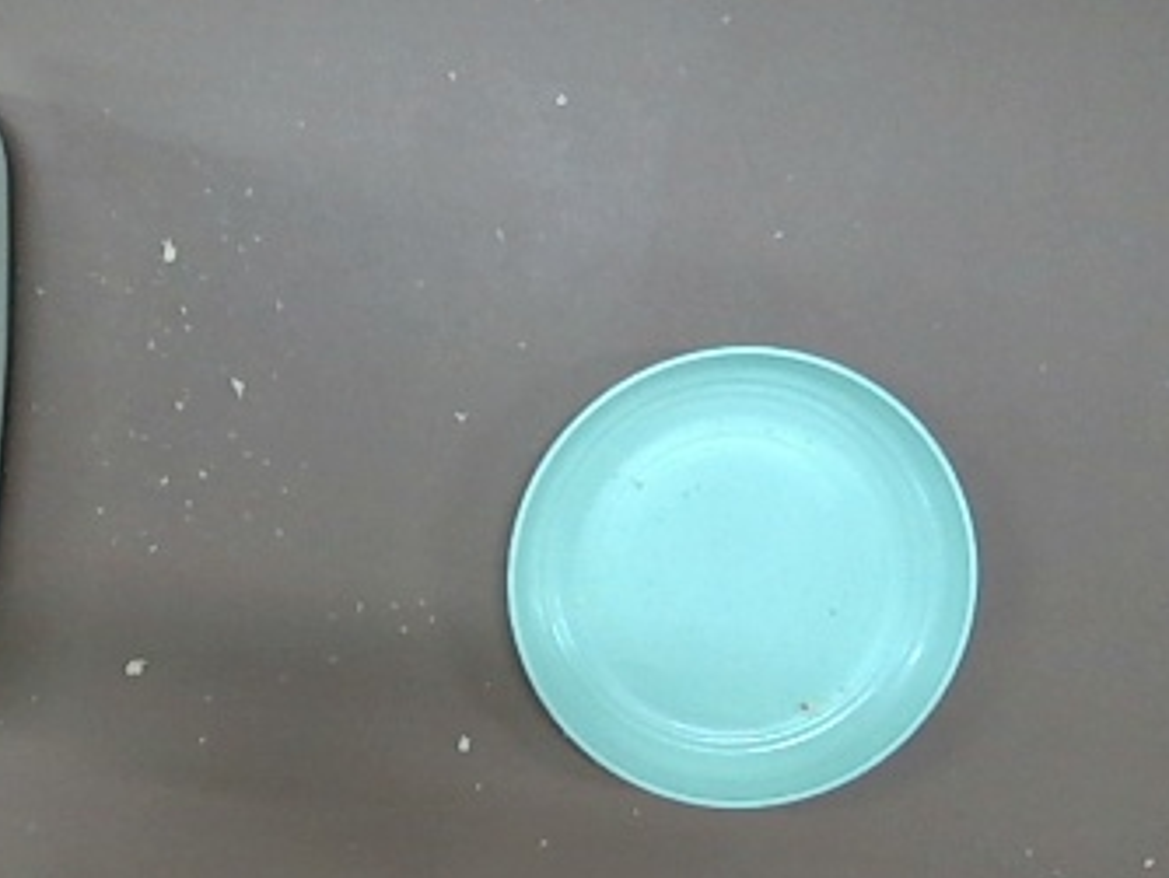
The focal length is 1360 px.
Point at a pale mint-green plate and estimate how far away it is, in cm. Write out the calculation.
Location: (743, 575)
Opposite edges: (509, 577), (974, 577)
Size in pixels = 974 − 509 = 465 px
True size ≈ 19.8 cm
Depth = focal length × true size ÷ size in pixels = 1360 × 19.8 ÷ 465 = 57.9 cm
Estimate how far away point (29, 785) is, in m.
0.61
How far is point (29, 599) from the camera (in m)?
0.61
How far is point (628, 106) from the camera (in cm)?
57.8
